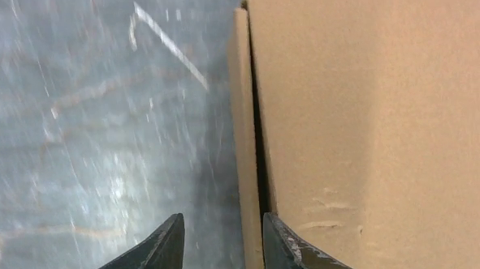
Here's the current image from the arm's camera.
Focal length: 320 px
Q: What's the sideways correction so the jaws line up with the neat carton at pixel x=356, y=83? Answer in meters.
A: Right by 0.069 m
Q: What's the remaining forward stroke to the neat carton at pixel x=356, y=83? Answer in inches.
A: 2.3 in
